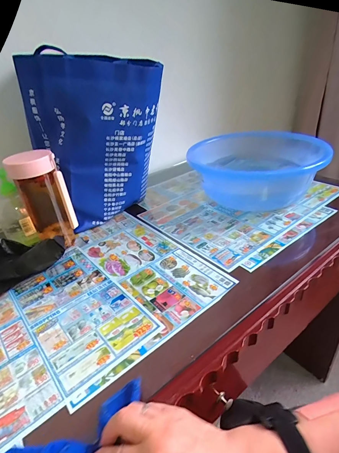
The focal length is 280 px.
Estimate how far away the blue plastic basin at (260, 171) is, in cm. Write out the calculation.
Edge pixels: (186, 158), (332, 158)
Real span ≈ 34.7 cm
Span in pixels = 332 - 186 = 146 px
Depth = focal length * real span / span in pixels = 280 * 34.7 / 146 = 66.5 cm
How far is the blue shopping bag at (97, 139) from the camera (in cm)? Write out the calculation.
Edge pixels: (77, 54), (77, 233)
Real span ≈ 38.6 cm
Span in pixels = 233 - 54 = 179 px
Depth = focal length * real span / span in pixels = 280 * 38.6 / 179 = 60.4 cm
